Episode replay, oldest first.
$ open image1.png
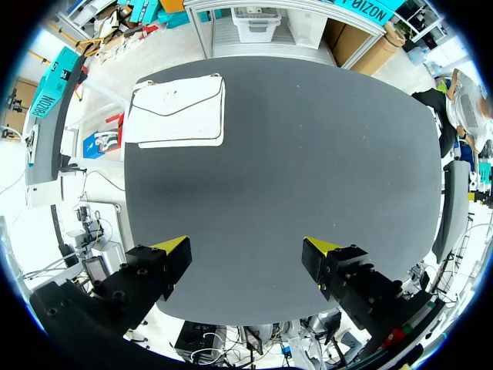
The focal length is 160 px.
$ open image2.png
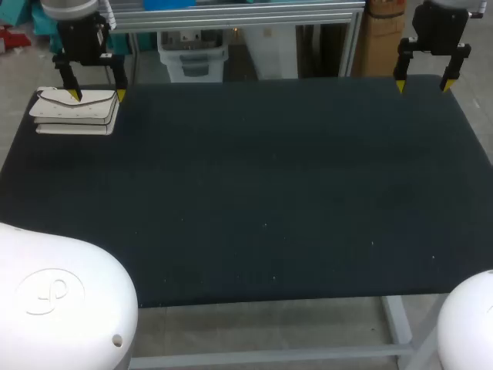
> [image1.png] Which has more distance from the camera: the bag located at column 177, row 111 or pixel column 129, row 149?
pixel column 129, row 149
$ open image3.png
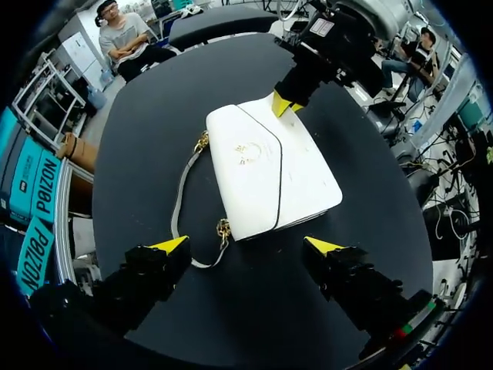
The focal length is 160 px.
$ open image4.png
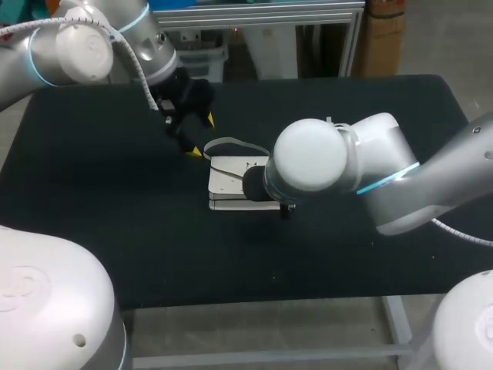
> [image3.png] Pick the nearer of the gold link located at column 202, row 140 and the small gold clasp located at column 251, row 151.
small gold clasp
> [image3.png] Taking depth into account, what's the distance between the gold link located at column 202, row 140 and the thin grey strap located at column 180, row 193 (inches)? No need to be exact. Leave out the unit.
4
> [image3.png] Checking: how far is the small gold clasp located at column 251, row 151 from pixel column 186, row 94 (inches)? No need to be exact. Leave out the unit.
11
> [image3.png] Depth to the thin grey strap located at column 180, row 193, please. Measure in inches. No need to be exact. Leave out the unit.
10
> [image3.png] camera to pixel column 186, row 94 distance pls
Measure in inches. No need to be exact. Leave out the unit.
13
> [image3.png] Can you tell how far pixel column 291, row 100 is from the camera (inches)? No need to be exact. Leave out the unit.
8
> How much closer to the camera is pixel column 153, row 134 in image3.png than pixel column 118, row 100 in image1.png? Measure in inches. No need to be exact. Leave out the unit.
25
